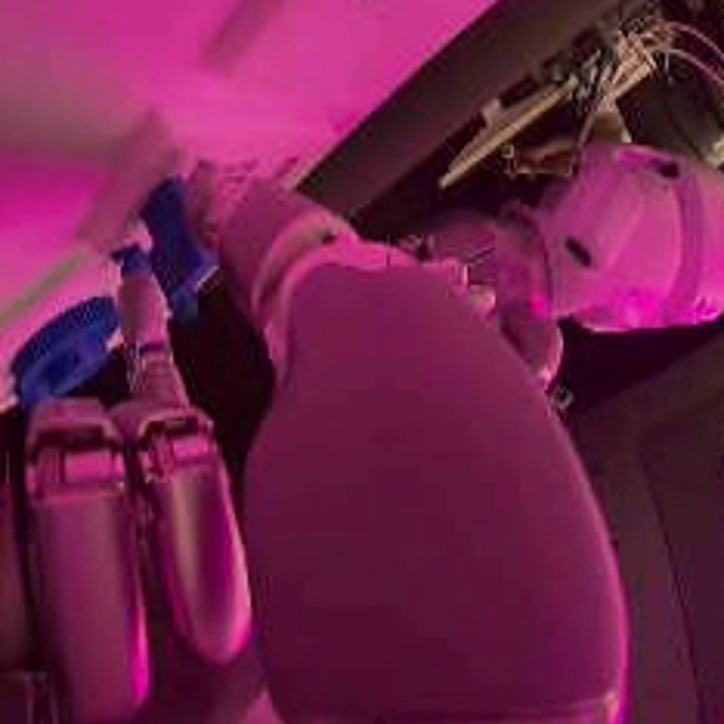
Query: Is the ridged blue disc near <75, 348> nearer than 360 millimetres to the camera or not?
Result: yes
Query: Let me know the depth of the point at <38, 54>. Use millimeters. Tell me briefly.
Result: Approximately 50 millimetres.
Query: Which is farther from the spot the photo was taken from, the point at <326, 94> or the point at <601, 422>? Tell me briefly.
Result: My answer is the point at <601, 422>.
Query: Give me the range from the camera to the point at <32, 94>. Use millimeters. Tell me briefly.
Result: 55 millimetres from the camera.
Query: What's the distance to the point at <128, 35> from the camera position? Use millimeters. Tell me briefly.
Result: Around 64 millimetres.
